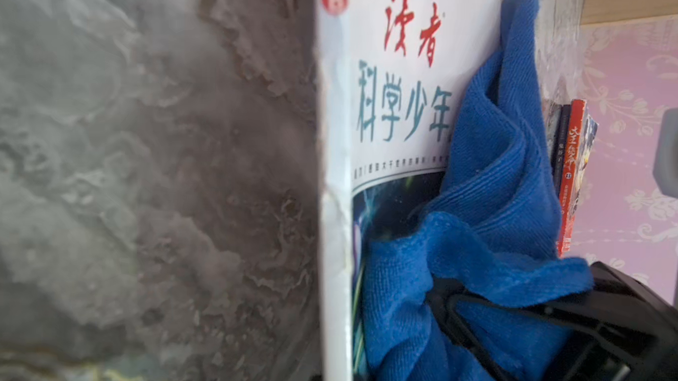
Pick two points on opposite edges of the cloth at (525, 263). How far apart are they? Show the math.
Physical size ≈ 7.1 cm
Edge pixels: (417, 228), (591, 285)
Size in pixels = √((591 − 417)² + (285 − 228)²) = 183 px
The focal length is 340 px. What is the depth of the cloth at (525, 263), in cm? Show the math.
Distance = focal length × physical size ÷ size in pixels = 340 × 7.1 ÷ 183 = 13.2 cm
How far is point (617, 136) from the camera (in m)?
0.612
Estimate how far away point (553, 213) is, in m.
0.150
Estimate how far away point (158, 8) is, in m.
0.066
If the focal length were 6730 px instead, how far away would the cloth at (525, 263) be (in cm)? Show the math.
Distance = focal length × physical size ÷ size in pixels = 6730 × 7.1 ÷ 183 = 261.1 cm
